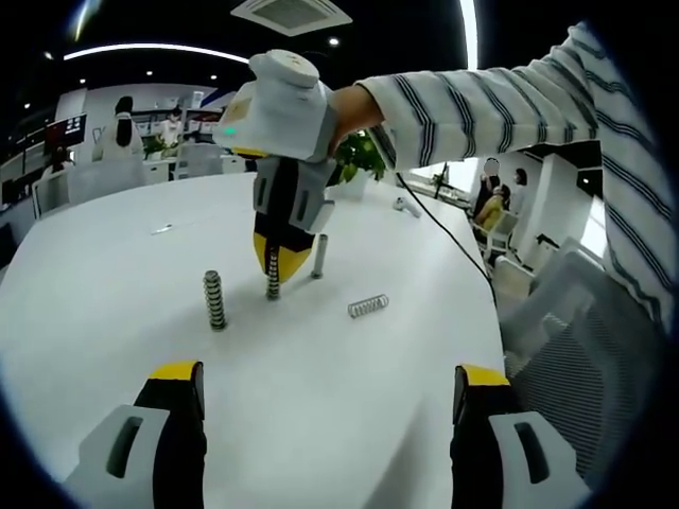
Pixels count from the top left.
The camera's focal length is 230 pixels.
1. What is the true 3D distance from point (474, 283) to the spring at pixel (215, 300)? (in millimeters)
approx 434 mm
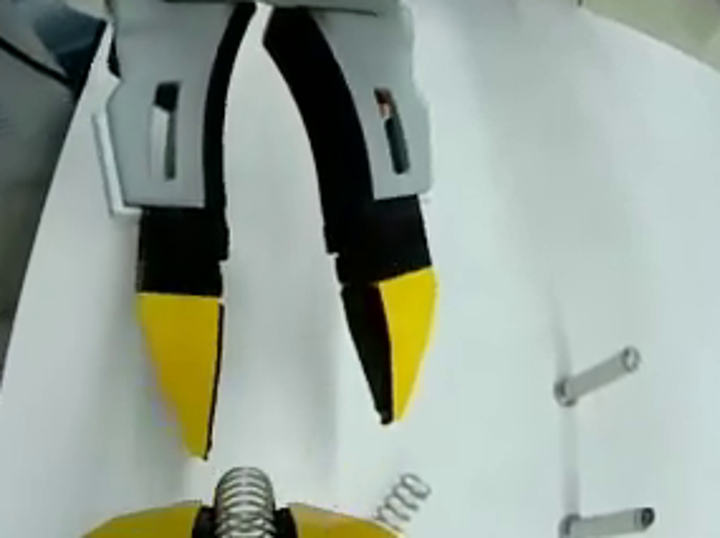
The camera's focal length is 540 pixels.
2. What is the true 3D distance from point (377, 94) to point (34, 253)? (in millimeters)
approx 189 mm
